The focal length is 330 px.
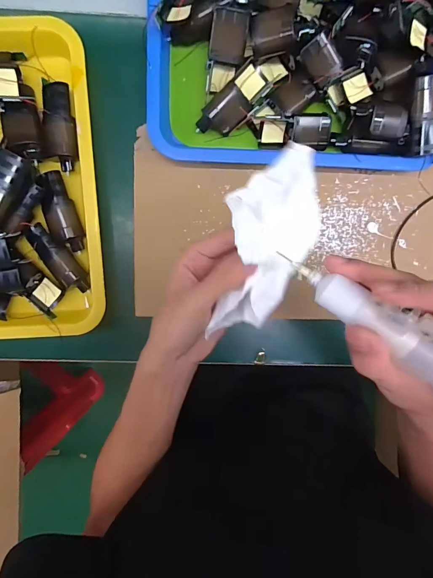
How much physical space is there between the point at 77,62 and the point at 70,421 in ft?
3.178

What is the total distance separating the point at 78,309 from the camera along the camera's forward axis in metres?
0.397

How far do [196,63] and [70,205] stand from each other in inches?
8.34

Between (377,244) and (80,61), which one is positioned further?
(377,244)

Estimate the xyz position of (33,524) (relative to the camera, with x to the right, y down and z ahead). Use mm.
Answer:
(-598, 769, 1088)

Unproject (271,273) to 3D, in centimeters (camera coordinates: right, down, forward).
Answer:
(3.8, -1.1, 23.0)

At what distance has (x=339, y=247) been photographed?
405 mm

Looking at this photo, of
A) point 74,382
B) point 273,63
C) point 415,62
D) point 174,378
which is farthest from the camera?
point 74,382

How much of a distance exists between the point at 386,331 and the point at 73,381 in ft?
3.244

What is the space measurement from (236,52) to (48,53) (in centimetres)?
19.8

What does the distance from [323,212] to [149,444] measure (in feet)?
1.062

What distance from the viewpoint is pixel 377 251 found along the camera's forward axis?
15.96 inches

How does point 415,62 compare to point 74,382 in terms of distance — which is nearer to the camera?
point 415,62

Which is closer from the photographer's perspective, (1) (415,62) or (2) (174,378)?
(2) (174,378)

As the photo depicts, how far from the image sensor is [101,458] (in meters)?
0.360

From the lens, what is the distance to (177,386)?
302 mm

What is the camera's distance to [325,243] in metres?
0.404

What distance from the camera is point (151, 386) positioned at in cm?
29.3

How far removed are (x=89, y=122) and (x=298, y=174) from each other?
0.249 m

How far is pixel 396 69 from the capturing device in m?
0.346

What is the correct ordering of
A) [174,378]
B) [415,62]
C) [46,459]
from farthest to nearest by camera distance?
[46,459] > [415,62] > [174,378]

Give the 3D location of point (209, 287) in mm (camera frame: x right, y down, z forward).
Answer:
(-5, -1, 242)

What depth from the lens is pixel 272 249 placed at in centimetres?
22.3
